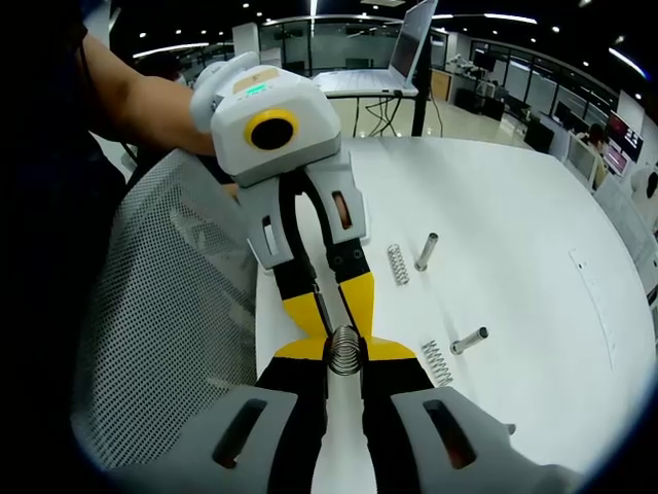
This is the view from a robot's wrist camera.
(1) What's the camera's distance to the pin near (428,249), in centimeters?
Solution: 23.2cm
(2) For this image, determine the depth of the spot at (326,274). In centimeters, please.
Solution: 26.5cm
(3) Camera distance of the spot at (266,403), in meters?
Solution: 0.051m
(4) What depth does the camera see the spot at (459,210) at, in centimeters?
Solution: 33.3cm
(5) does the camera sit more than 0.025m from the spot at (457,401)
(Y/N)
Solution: Y
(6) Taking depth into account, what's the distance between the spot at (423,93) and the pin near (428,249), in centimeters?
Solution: 54.6cm
